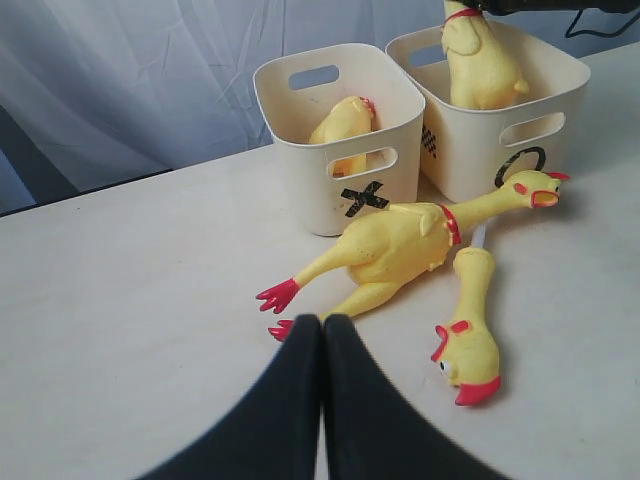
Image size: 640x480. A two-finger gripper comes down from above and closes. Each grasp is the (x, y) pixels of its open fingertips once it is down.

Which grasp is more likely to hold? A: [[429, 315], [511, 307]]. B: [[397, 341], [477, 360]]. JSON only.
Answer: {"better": "A", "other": "finger_hits_object"}

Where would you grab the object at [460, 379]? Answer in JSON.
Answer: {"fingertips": [[431, 325], [496, 332]]}

